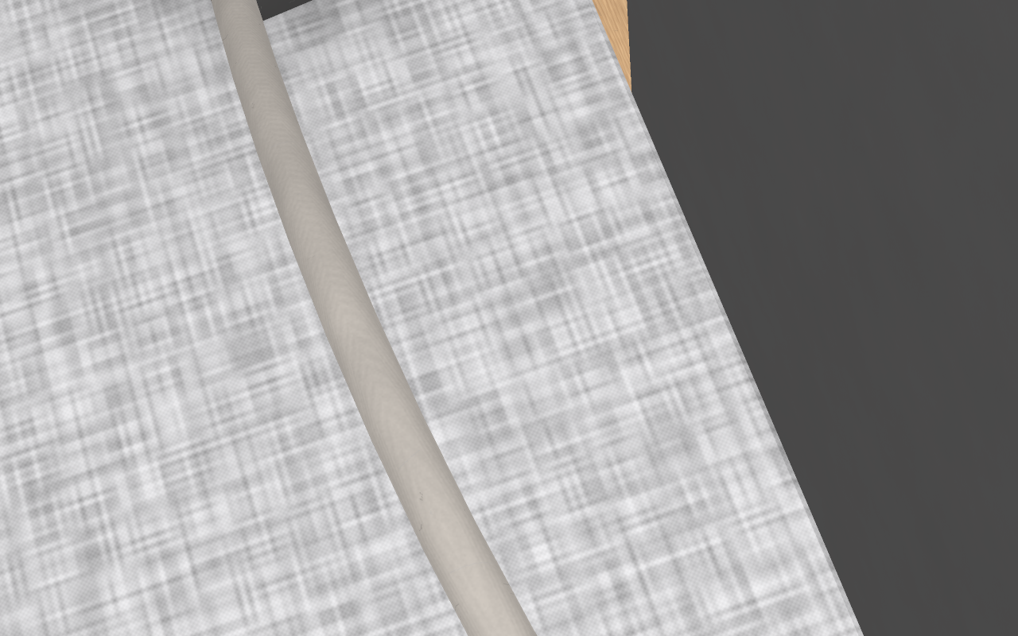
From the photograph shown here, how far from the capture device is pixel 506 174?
660mm

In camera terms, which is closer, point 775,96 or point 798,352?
point 775,96

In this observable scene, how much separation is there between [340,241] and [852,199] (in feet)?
1.25

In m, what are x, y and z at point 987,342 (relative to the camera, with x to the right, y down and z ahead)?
(0.172, 0.009, 0.603)

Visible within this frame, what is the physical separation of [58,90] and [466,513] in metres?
0.42

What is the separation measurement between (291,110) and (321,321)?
0.07 meters

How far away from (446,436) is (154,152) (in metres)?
0.17

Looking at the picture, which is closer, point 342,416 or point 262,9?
point 342,416

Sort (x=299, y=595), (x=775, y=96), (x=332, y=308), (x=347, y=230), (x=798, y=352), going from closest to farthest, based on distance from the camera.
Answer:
1. (x=332, y=308)
2. (x=299, y=595)
3. (x=347, y=230)
4. (x=775, y=96)
5. (x=798, y=352)

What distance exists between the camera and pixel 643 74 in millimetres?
1116

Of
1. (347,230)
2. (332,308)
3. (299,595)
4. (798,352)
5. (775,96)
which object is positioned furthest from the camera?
(798,352)

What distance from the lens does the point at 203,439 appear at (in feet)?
2.06

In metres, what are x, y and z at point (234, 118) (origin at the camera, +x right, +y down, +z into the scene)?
(-0.112, -0.082, 0.682)

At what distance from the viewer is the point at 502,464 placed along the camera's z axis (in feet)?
2.01

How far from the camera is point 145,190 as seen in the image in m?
0.67

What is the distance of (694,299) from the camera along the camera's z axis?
2.070 feet

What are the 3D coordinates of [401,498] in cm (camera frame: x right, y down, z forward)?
(-2.2, 3.7, 34.8)

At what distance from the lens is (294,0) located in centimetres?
69.4

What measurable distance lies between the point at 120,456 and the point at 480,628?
1.073 ft

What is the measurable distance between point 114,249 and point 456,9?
6.70 inches

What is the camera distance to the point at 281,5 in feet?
2.27

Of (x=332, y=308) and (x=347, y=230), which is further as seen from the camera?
(x=347, y=230)

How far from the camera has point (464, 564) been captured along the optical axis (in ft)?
1.10
